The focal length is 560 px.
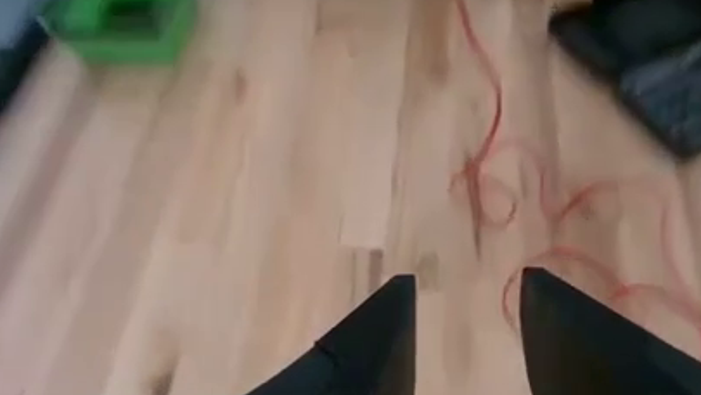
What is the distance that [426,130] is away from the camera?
0.47 metres

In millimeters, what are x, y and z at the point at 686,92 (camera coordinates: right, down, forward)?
(274, -86, 425)

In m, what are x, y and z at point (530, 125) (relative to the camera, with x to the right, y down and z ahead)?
(0.151, -0.060, 0.455)

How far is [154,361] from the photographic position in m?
0.40

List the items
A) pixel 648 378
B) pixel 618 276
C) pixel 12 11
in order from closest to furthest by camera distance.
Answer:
1. pixel 648 378
2. pixel 618 276
3. pixel 12 11

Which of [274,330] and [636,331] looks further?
[274,330]

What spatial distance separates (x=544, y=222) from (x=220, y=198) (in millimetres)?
254

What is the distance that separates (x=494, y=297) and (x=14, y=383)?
331mm

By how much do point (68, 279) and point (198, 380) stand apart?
13.7cm

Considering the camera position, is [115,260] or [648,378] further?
[115,260]

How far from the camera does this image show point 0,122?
54.6cm

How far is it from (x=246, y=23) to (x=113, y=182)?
20.3 cm

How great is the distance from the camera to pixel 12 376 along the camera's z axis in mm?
410

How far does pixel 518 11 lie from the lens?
0.53 meters

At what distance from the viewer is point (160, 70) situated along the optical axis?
55.4cm

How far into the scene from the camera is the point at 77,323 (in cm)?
42.5

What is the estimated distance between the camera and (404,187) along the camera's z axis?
0.44 m

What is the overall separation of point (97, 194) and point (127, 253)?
68 millimetres

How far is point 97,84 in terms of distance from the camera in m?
0.56

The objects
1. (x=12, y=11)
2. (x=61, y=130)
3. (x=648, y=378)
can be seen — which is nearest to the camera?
(x=648, y=378)

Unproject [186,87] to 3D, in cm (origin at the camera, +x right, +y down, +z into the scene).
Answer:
(-14.8, -10.1, 53.7)

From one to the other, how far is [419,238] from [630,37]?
0.27 meters

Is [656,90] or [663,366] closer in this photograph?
[663,366]
